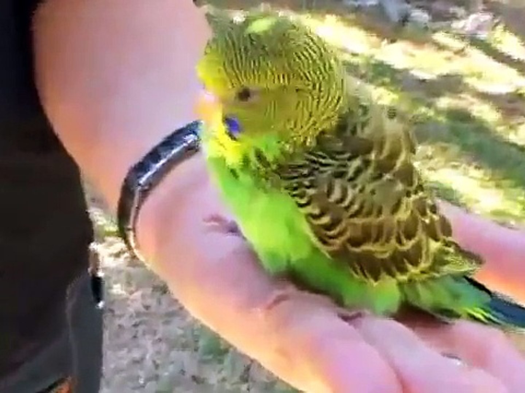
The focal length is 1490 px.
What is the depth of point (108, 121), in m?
0.423
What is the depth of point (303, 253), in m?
0.398
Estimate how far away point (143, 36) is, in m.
0.430
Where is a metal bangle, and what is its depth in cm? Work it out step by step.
Location: (151, 177)
Edges: (119, 234), (194, 121)
Size in pixels = √((194 - 119)² + (234 - 121)²) = 136 px
Physical size ≈ 3.8 cm
Depth = focal length · physical size / size in pixels = 1490 · 3.8 / 136 = 41.6 cm
